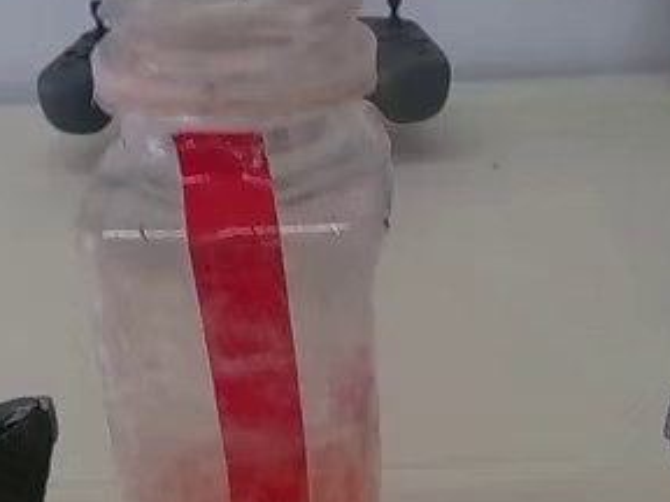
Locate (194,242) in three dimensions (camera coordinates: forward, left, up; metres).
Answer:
(0.122, 0.019, 0.001)

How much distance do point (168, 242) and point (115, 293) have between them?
0.036 ft

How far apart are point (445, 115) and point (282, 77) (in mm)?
444

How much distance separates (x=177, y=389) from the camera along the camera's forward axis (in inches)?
5.16

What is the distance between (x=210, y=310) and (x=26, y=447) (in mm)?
38

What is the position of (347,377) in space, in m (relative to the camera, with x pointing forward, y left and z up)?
(0.133, -0.002, -0.018)

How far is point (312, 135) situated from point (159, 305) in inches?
1.22

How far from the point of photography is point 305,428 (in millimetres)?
135

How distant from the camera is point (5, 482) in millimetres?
85

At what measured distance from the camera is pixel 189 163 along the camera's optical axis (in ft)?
0.404

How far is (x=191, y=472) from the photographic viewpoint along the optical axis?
13.7 centimetres

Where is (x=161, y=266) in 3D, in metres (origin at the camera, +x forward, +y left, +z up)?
(0.123, 0.023, -0.002)

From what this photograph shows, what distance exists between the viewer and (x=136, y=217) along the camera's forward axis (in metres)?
0.122

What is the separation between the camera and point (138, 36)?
12.5 cm

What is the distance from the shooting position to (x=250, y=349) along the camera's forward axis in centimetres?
12.9

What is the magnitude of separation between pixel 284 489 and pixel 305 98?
0.058 m

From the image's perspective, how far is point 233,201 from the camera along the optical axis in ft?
0.402
